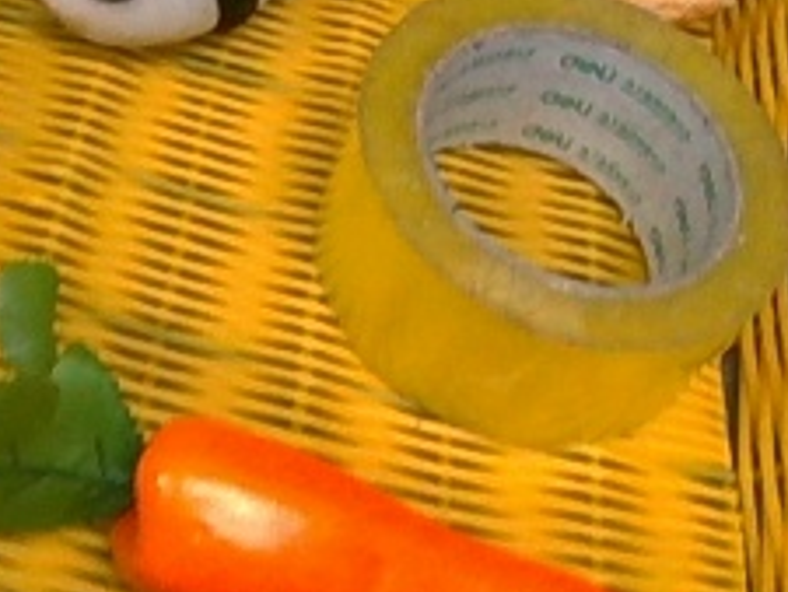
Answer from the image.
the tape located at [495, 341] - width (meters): 0.099
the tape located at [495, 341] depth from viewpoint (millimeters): 306
